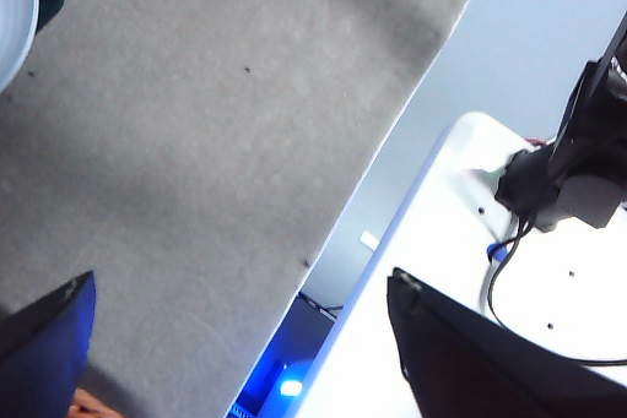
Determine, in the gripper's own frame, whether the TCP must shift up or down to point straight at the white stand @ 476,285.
down

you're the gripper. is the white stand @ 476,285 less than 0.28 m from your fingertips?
no

